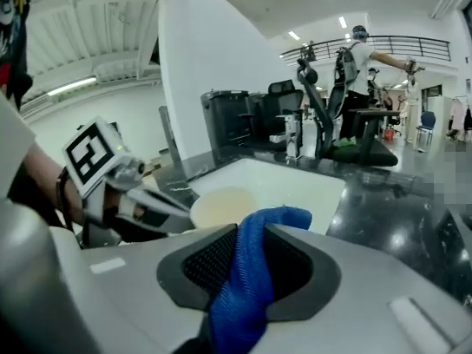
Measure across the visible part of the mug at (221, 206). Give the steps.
Actual span ≈ 7.9 cm
Opposite edges: (190, 211), (255, 201)
Span in pixels = √((255 − 190)² + (211 − 201)²) = 66 px
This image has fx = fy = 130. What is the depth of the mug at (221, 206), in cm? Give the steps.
Depth = focal length × actual span ÷ span in pixels = 130 × 7.9 ÷ 66 = 15.6 cm
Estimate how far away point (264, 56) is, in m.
2.442
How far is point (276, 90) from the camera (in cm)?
148.4
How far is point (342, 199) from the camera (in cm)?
25.2
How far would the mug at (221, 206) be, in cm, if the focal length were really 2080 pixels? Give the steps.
Depth = focal length × actual span ÷ span in pixels = 2080 × 7.9 ÷ 66 = 249.0 cm
